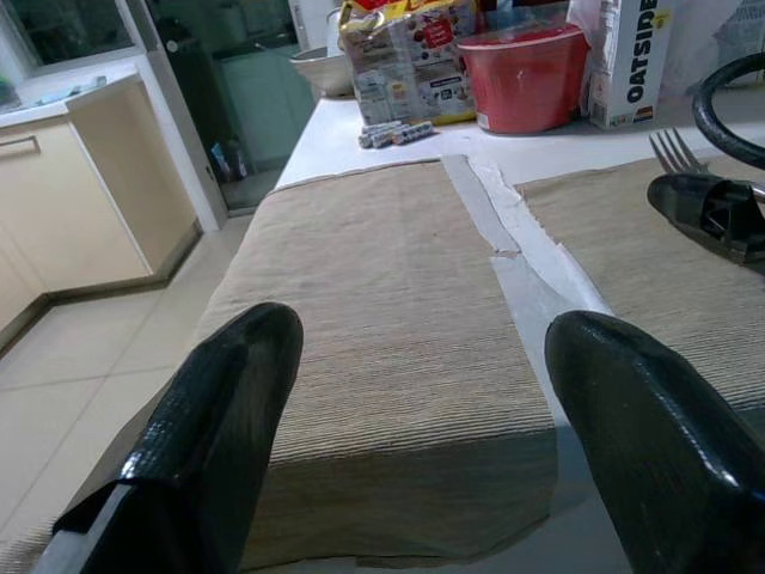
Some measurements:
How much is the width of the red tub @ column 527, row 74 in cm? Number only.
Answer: 10.2
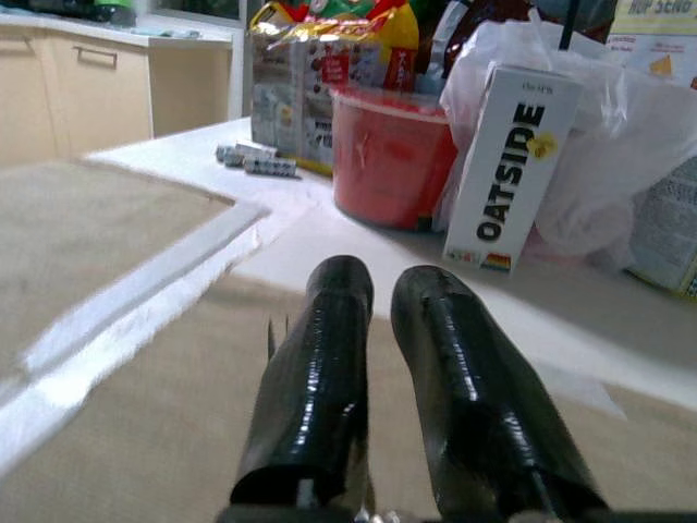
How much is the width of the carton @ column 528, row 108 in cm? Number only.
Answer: 4.7
